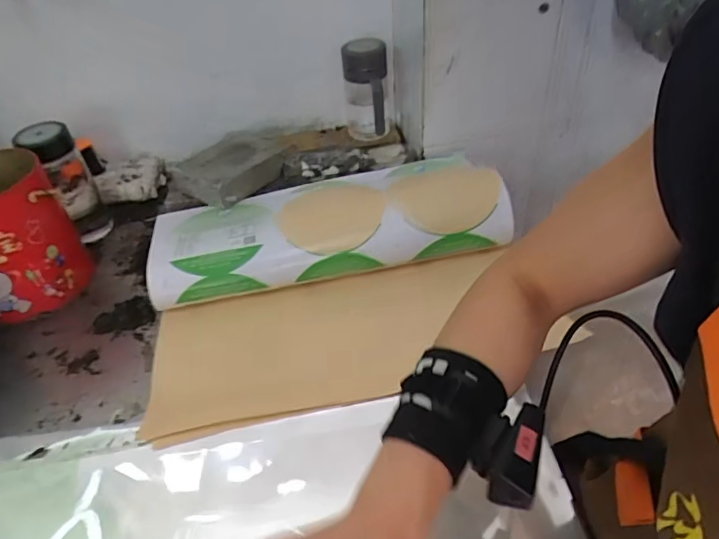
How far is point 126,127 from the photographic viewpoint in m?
1.042

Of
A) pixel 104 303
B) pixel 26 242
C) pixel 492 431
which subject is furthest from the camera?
pixel 104 303

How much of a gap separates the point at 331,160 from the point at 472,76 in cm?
26.3

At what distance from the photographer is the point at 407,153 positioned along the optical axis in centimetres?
87.1

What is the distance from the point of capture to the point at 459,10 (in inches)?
27.89

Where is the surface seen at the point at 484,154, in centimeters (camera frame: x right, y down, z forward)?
(21.2, -19.6, 86.3)

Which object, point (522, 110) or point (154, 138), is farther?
point (154, 138)

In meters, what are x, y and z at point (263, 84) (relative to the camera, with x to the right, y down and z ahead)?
(-0.174, -0.336, 0.916)

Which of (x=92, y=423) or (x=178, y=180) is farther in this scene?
(x=178, y=180)

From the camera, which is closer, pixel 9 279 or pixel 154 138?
pixel 9 279

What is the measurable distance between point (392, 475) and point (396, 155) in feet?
2.104

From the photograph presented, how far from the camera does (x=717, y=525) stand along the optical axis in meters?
0.248

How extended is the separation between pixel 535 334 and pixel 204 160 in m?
0.612

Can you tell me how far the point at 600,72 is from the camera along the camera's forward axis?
0.801 m

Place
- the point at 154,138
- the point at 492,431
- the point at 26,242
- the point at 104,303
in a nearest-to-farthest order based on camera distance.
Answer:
the point at 492,431
the point at 26,242
the point at 104,303
the point at 154,138

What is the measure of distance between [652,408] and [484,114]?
61.5 centimetres

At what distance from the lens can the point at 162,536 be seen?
19.06 inches

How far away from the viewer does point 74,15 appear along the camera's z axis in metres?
0.760

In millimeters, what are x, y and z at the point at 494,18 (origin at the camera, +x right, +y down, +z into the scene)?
(204, -380, 767)

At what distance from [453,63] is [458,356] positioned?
55.0cm

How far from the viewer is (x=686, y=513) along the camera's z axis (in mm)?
267

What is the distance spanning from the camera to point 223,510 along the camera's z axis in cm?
49.8

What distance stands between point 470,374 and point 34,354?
591 mm
